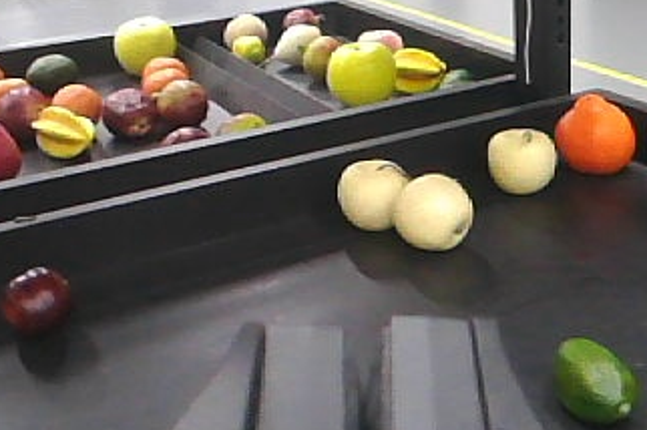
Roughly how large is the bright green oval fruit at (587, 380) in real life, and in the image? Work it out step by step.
Physical size ≈ 5.9 cm
Edge pixels: (555, 380), (635, 380)
Size in the image = 635 - 555 = 80 px
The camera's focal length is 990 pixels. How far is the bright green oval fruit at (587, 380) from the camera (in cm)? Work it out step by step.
Depth = focal length * physical size / size in the image = 990 * 5.9 / 80 = 73.0 cm
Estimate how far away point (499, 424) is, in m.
0.10
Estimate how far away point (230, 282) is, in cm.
100.6
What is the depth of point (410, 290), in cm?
96.6
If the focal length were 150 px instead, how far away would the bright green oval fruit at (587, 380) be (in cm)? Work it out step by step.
Depth = focal length * physical size / size in the image = 150 * 5.9 / 80 = 11.1 cm
